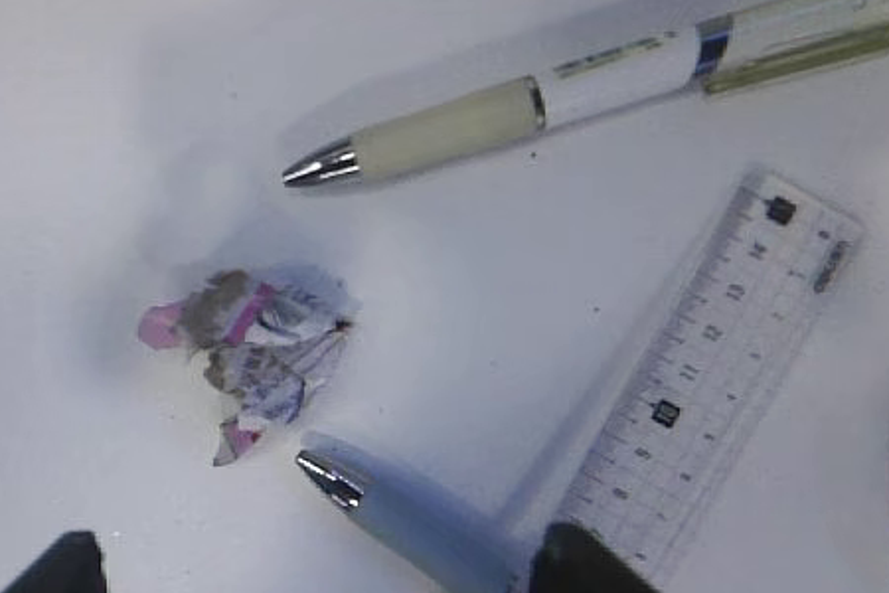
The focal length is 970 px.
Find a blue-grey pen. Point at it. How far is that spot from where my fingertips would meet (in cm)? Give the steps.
Where the fingertips would meet: at (310, 555), depth ≈ 12.1 cm
Blue-grey pen: at (405, 518), depth ≈ 21.4 cm
Forward = object depth − fingertip depth = 21.4 − 12.1 = 9.3 cm
Right of the fingertips ≈ 2.0 cm
Down from the fingertips ≈ 1.1 cm
Total distance = √(forward² + right² + down²) = √(9.3² + 2.0² + 1.1²) = 9.6 cm
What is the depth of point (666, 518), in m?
0.22
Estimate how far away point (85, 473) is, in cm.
22.4
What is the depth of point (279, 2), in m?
0.21
